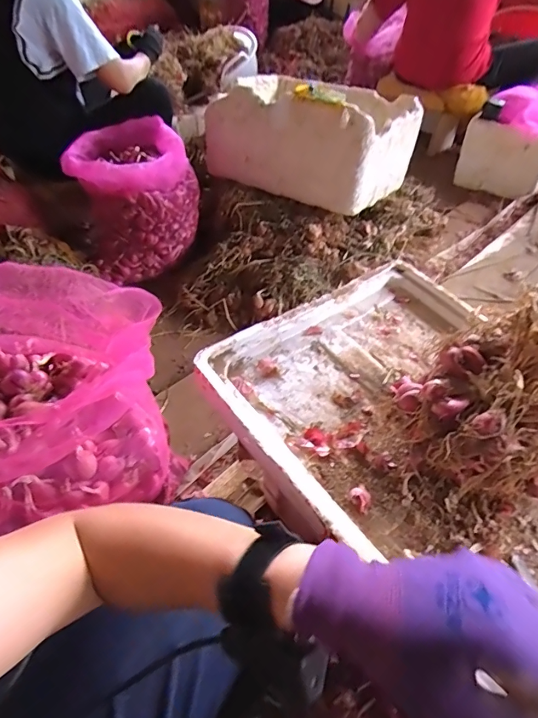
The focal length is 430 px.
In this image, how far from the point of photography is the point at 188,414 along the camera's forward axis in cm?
102.3

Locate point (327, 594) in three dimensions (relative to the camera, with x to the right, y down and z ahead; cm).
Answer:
(3.3, 13.2, 24.2)

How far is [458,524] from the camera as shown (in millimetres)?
467

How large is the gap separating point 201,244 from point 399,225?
0.641 metres

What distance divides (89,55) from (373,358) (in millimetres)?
1262

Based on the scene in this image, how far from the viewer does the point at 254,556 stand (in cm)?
27.4

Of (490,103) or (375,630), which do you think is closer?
(375,630)

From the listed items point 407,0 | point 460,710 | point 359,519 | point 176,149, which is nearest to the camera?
point 460,710

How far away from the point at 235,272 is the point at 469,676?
3.752 feet

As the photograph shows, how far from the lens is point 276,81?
1546 mm

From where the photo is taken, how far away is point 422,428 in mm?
473

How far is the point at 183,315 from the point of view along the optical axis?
122.7 cm

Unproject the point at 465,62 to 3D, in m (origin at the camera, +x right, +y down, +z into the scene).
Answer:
(0.812, -1.224, 1.778)

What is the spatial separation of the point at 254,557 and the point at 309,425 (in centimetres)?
27.3

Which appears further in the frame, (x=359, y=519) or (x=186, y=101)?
(x=186, y=101)

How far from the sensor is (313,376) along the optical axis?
0.592 m

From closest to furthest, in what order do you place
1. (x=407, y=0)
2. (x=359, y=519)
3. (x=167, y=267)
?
(x=359, y=519) < (x=167, y=267) < (x=407, y=0)

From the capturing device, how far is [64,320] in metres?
0.535

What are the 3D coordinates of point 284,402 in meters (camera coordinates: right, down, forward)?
(0.020, 0.056, 0.559)

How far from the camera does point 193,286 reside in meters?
1.241

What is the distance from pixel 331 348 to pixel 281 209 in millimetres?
827

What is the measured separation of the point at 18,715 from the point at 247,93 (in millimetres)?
1358
